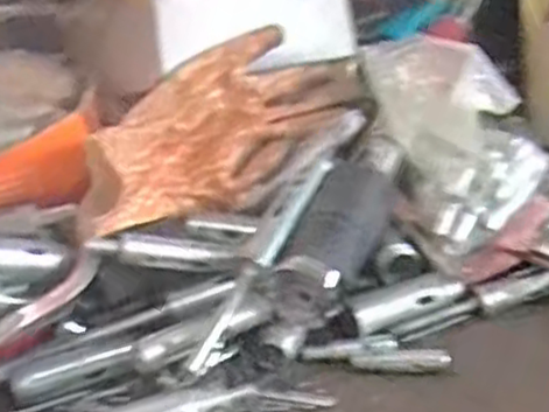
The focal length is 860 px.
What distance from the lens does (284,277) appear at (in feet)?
1.570

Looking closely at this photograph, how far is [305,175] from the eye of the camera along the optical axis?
0.537 metres

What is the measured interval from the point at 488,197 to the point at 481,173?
1.6 cm

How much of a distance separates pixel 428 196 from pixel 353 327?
10.1cm

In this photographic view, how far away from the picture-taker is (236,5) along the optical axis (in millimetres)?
583

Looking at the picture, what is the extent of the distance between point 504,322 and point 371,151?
0.452 ft

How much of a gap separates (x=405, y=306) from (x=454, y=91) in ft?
0.470

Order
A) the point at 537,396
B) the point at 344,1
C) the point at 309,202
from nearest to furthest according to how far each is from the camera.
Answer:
the point at 537,396 < the point at 309,202 < the point at 344,1

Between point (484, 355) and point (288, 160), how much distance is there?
171mm

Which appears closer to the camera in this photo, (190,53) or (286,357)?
(286,357)

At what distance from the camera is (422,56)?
0.562 meters

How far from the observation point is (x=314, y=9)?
632mm

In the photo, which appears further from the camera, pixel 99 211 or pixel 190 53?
pixel 190 53

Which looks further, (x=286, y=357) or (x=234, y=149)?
(x=234, y=149)

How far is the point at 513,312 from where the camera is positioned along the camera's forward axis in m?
0.508

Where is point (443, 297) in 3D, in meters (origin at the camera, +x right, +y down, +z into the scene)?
(0.100, 0.054, 0.508)

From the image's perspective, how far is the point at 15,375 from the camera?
18.41 inches

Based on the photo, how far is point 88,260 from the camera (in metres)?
0.479

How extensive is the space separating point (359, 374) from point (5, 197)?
0.227 metres

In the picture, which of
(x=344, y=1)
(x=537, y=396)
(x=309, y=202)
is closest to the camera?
(x=537, y=396)

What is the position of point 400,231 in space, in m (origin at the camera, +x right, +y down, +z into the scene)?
(0.079, 0.016, 0.539)

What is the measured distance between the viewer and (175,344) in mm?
449

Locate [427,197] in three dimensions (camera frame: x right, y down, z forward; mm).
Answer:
(96, -5, 540)
